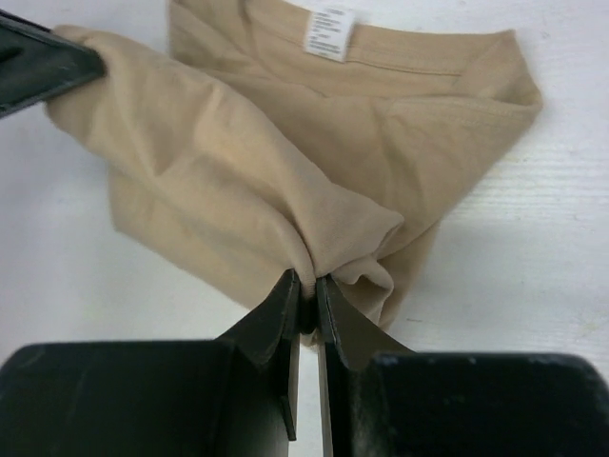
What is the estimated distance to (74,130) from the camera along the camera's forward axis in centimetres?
21.4

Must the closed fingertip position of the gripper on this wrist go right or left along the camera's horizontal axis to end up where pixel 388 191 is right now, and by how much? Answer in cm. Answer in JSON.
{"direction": "right", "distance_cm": 5.0}

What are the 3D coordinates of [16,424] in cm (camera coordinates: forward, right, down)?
(3.0, -2.4, 1.5)

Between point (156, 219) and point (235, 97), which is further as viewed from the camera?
point (156, 219)

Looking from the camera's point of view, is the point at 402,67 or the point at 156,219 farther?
the point at 156,219

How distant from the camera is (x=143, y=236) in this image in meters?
0.309

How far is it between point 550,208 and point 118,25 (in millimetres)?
374

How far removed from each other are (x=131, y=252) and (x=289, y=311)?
0.278m

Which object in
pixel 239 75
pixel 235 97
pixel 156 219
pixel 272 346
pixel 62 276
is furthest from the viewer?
pixel 62 276

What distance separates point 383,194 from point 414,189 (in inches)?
0.79

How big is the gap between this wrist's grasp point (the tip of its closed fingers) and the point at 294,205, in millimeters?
31

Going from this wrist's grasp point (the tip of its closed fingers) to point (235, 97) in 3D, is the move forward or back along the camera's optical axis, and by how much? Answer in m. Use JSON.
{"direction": "forward", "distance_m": 0.037}

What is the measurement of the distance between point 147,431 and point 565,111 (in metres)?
0.248

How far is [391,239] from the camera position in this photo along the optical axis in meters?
0.236

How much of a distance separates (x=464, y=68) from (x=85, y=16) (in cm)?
34.7

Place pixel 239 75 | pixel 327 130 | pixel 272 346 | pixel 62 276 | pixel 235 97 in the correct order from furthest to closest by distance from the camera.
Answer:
pixel 62 276
pixel 239 75
pixel 327 130
pixel 235 97
pixel 272 346

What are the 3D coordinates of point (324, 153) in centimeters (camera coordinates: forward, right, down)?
(25.4, 0.9, -5.5)

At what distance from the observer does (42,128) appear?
37.6 centimetres

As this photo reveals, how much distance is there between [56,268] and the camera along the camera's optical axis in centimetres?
37.3

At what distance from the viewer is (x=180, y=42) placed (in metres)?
0.294

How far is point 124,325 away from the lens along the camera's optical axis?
339mm

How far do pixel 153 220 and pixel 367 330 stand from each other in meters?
0.257

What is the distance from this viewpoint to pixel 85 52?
19.7 cm

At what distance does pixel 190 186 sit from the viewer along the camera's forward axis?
17.4 cm

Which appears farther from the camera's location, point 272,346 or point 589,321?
point 589,321

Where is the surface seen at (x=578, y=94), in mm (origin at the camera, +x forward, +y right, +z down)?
(203, 146, -77)

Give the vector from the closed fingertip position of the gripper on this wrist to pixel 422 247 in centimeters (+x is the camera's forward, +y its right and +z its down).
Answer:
(8.4, 7.0, -1.0)
